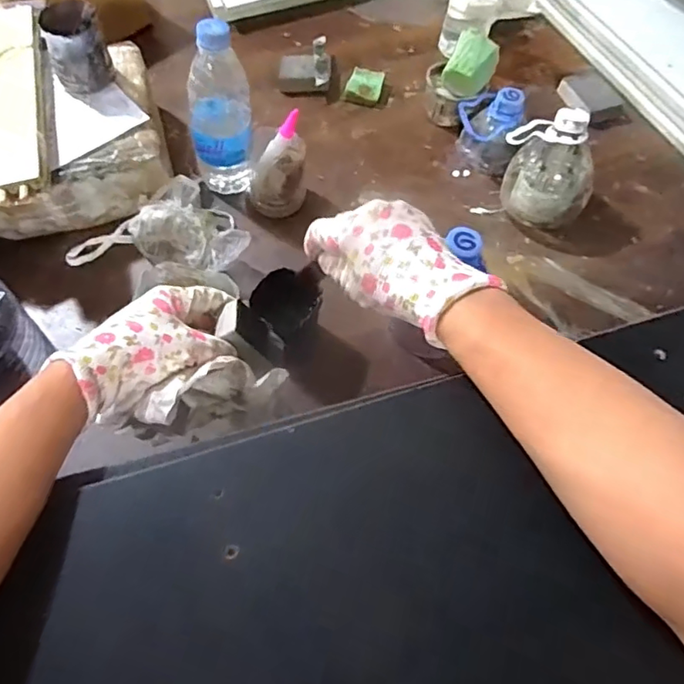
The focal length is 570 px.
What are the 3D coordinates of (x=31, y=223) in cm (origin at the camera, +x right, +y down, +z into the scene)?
(-35.1, -13.4, 59.5)

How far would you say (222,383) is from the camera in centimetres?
40.2

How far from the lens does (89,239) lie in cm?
61.9

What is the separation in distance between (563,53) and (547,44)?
27 mm

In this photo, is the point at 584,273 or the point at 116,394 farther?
the point at 584,273

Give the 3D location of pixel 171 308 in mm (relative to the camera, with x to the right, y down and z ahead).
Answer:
(-127, -26, 407)

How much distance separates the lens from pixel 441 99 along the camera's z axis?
69.8cm

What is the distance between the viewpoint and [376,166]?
692 millimetres

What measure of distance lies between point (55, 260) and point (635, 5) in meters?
0.869

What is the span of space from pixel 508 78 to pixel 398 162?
0.234 m

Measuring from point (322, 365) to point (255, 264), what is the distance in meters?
0.147

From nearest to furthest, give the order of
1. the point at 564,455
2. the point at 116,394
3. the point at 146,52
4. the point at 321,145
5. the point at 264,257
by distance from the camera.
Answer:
the point at 564,455
the point at 116,394
the point at 264,257
the point at 321,145
the point at 146,52

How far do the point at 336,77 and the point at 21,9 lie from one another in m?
0.405

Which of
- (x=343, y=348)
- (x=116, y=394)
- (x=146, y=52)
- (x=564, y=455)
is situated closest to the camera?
(x=564, y=455)

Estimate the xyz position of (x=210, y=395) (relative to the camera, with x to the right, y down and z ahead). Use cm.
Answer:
(-9.4, 3.6, 39.7)

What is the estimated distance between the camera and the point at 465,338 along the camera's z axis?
35.3 cm

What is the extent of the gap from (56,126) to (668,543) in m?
0.627

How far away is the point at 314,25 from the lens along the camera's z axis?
2.618 ft

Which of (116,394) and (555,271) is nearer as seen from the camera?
(116,394)

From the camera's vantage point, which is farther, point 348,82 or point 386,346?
point 348,82

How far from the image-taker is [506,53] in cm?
80.1

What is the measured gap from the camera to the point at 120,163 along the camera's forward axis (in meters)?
0.563

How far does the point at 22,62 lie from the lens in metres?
0.575
